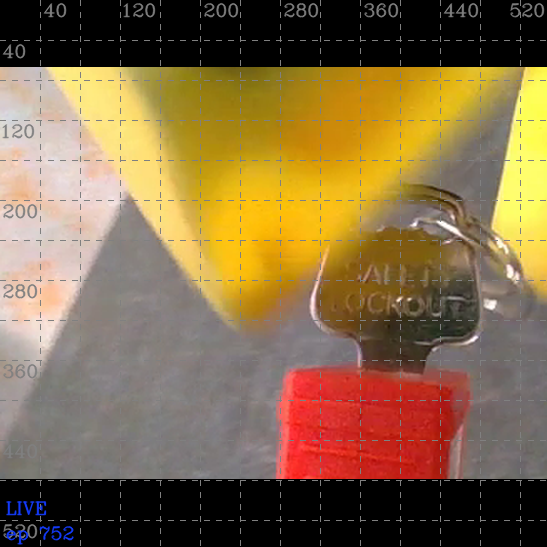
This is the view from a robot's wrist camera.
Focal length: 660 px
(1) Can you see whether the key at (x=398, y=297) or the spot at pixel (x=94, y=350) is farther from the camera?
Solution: the spot at pixel (x=94, y=350)
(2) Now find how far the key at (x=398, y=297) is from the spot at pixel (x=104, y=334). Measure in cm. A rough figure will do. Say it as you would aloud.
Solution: forty-nine centimetres
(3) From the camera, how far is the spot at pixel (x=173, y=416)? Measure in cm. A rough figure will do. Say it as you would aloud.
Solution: forty-three centimetres
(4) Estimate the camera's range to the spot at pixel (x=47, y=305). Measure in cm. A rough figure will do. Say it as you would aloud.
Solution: sixty-one centimetres
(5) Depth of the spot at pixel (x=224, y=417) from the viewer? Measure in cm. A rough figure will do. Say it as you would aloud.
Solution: thirty-nine centimetres
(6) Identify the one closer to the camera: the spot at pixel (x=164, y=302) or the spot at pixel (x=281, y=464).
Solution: the spot at pixel (x=281, y=464)
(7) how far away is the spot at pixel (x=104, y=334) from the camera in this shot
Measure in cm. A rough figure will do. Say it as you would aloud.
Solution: fifty-five centimetres
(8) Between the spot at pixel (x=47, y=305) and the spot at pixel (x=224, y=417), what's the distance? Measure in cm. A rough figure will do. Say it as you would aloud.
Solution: twenty-eight centimetres
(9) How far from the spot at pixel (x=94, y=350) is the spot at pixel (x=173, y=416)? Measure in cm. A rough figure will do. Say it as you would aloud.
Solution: fourteen centimetres
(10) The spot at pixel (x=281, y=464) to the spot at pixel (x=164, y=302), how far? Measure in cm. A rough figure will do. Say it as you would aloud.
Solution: forty-four centimetres
